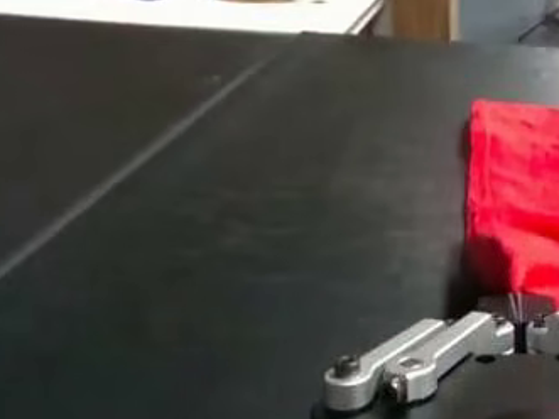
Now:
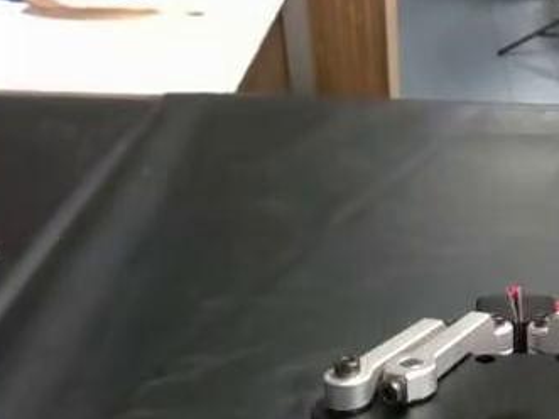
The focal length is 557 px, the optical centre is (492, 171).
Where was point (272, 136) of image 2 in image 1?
[366, 50]
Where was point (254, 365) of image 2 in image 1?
[351, 121]
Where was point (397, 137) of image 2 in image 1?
[444, 55]
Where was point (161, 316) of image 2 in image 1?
[303, 104]
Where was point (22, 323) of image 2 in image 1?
[234, 100]
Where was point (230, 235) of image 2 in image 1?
[340, 82]
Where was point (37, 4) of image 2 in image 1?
out of view
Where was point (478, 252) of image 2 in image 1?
[484, 97]
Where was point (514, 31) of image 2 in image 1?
out of view
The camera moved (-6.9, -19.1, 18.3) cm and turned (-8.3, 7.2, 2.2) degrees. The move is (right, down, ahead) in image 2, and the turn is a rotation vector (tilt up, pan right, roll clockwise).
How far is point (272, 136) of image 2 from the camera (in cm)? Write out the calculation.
In image 1: (366, 50)
Lens distortion: small
Corrected for the turn = (366, 50) rotated by (8.3, -7.2, -2.2) degrees = (276, -38)
Shift in y = -38 - 136 = -174 px
Pixels from centre = -38 - 171 = -209 px
Depth = (focal length × move down - pixels from centre × move ahead) / shift = (557 × (-19.1) - (-209) × 18.3) / (-174) = (-10638.7 - (-3824.7)) / (-174) = -6814 / (-174) = 39.2 cm
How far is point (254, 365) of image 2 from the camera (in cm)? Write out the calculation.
In image 1: (351, 121)
Lens distortion: small
Corrected for the turn = (351, 121) rotated by (8.3, -7.2, -2.2) degrees = (266, 41)
Shift in y = 41 - 365 = -324 px
Pixels from centre = 41 - 171 = -130 px
Depth = (focal length × move down - pixels from centre × move ahead) / shift = (557 × (-19.1) - (-130) × 18.3) / (-324) = (-10638.7 - (-2379)) / (-324) = -8259.7 / (-324) = 25.5 cm
